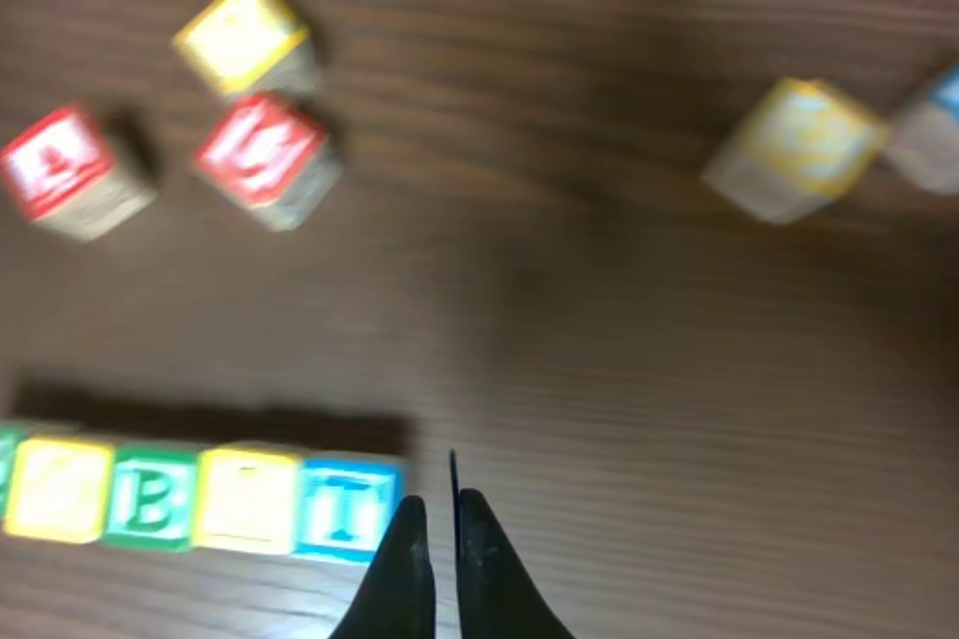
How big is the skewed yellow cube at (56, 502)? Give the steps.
Actual size ≈ 3.2 cm
Edges: (51, 539), (66, 439)
Size in the image = √((66 - 51)² + (539 - 439)²) = 101 px
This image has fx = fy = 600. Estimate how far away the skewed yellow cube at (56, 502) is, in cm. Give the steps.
Distance from the camera = focal length × actual size / size in the image = 600 × 3.2 / 101 = 19.0 cm
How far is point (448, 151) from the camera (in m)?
0.225
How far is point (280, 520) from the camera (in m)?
0.183
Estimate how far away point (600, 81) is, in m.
0.225
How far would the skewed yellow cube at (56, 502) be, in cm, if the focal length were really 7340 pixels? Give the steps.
Distance from the camera = focal length × actual size / size in the image = 7340 × 3.2 / 101 = 232.6 cm
